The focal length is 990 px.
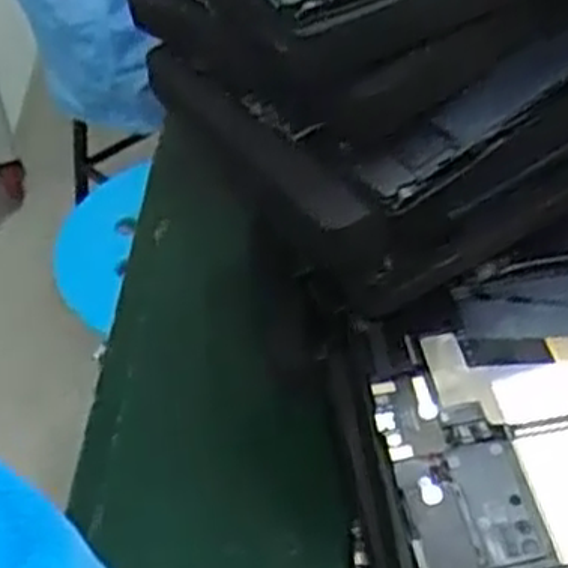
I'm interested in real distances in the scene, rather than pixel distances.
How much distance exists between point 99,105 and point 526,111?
1077 mm

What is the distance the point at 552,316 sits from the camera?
1.313 feet

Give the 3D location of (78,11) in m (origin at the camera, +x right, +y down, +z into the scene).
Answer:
(-0.247, -0.330, 1.204)

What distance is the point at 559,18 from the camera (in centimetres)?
38.4

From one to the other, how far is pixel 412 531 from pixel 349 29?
0.585 feet

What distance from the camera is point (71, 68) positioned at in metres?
1.28

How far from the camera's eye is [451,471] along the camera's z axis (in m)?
0.35

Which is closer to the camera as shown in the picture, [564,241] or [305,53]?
[305,53]

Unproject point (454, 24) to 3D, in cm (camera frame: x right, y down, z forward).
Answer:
(6.5, -9.8, 36.8)

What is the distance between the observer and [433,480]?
1.129 feet

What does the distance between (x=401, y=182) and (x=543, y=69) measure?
0.08 meters

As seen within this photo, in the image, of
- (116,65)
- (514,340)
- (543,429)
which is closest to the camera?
(543,429)

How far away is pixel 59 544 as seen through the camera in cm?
35.1

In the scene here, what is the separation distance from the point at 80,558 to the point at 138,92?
1.05 m

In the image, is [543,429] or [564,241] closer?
[543,429]

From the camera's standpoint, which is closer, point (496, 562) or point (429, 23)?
point (496, 562)

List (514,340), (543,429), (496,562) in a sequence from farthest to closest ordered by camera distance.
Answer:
(514,340), (543,429), (496,562)

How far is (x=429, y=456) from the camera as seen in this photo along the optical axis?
1.153 ft

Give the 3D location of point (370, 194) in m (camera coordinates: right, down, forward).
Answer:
(0.032, -0.033, 0.365)

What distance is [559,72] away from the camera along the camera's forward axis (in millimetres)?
391

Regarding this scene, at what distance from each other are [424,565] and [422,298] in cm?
11.8

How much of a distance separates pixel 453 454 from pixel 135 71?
1.01 m

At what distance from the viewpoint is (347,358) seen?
405 mm
